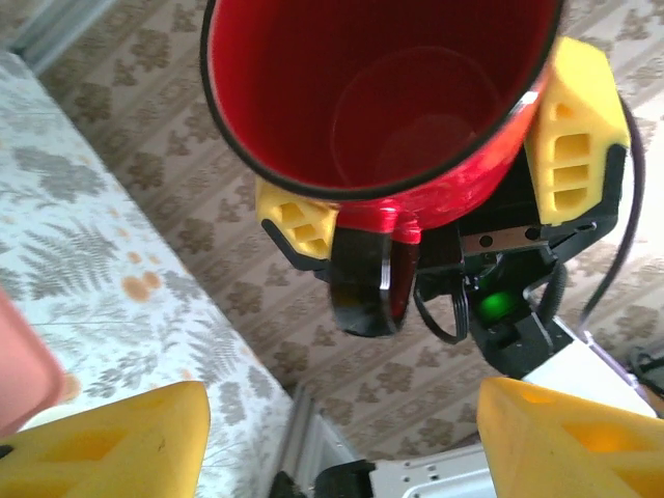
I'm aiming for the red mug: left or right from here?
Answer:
right
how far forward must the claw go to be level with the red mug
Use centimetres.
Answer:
around 9.7 cm
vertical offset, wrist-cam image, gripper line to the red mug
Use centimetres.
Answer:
up: 5.2 cm
